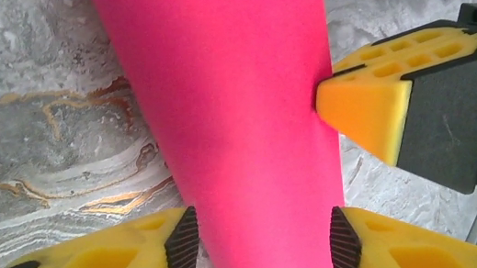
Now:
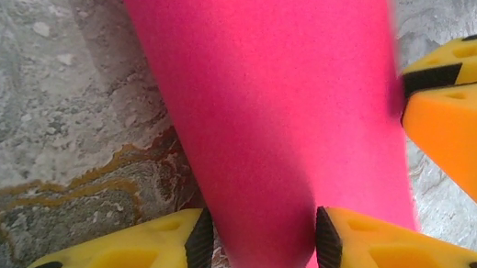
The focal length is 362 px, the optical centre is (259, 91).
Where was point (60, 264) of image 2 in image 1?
on the gripper
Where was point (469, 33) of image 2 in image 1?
[397, 25]
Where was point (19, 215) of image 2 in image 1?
[59, 109]
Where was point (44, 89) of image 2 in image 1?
[71, 37]
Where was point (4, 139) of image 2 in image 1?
[50, 63]
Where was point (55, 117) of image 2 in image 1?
[77, 53]
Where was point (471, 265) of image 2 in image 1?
on the gripper
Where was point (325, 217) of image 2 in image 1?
on the gripper
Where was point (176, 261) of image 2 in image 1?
on the gripper
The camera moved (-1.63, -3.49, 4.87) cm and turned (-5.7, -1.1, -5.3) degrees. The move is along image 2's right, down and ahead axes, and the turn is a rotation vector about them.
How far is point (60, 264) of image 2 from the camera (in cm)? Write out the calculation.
Same point in image 1: it moves with the camera, so can't triangulate
Depth by eye ≈ 6.2 cm
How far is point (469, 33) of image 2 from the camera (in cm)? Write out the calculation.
Same point in image 1: (397, 25)
Lens distortion: small
Without the rotation = (397, 25) rotated by (5.7, 1.1, 5.3) degrees = (416, 0)
Shift in x = 416 − 469 = -53 px
Pixels from centre = 416 − 259 = 157 px
Depth = (focal length × move right − pixels from centre × move ahead) / shift = (362 × (-1.63) − 157 × 4.87) / (-53) = (-590.06 − 764.59) / (-53) = -1354.65 / (-53) = 25.6 cm
